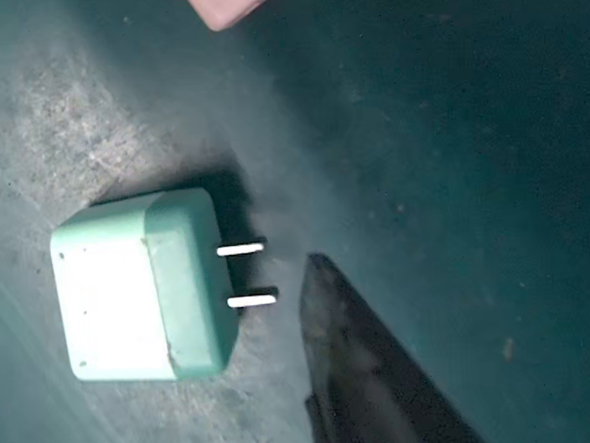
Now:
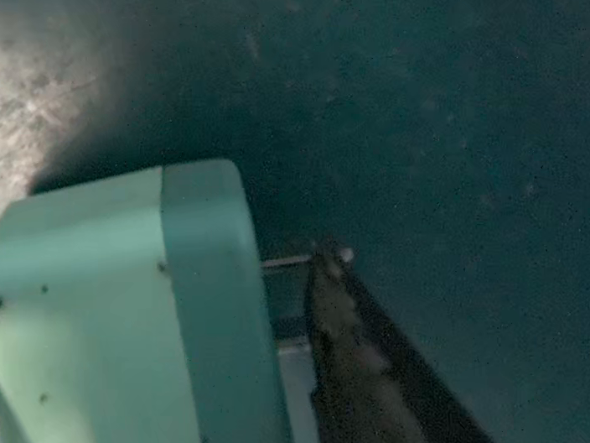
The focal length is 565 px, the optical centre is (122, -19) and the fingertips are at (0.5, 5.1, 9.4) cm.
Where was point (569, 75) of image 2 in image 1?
[417, 131]
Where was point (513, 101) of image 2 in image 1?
[384, 149]
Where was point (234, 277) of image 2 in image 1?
[186, 248]
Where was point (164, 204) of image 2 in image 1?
[151, 206]
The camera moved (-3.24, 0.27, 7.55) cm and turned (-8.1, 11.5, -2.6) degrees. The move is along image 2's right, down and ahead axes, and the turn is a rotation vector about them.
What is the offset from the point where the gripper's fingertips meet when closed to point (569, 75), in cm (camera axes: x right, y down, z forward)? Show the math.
Match in image 1: (417, 131)
Lens distortion: small
Corrected for the turn = (417, 131) rotated by (8.1, -11.5, 2.6) degrees = (275, 49)
Disparity in x = 275 - 569 = -294 px
Pixels from centre = 275 - 122 = 153 px
Depth = (focal length · move right - pixels from centre · move ahead) / disparity = (565 · (-3.24) - 153 · 7.55) / (-294) = (-1830.6 - 1155.15) / (-294) = -2985.75 / (-294) = 10.2 cm
Right of the camera = (x - centre x) · depth / focal length = (569 - 122) · 10.2 / 565 = 8.1 cm
Down from the camera = (y - centre y) · depth / focal length = (75 - (-19)) · 10.2 / 565 = 1.7 cm
Offset = (right, down, depth) - fingertips = (8.1, 1.7, 10.2) - (0.5, 5.1, 9.4) = (7.6, -3.4, 0.8) cm
Between the fingers? no
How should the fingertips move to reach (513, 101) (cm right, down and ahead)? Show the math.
Match in image 1: (384, 149)
Lens distortion: small
Corrected for the turn = (384, 149) rotated by (8.1, -11.5, 2.6) degrees = (245, 65)
Disparity in x = 245 - 513 = -268 px
Pixels from centre = 245 - 122 = 123 px
Depth = (focal length · move right - pixels from centre · move ahead) / disparity = (565 · (-3.24) - 123 · 7.55) / (-268) = (-1830.6 - 928.65) / (-268) = -2759.25 / (-268) = 10.3 cm
Right of the camera ≈ 7.1 cm
Down from the camera ≈ 2.0 cm
Offset = (right, down, depth) - fingertips = (7.1, 2.0, 10.3) - (0.5, 5.1, 9.4) = (6.6, -3.1, 0.9) cm
Between the fingers? no
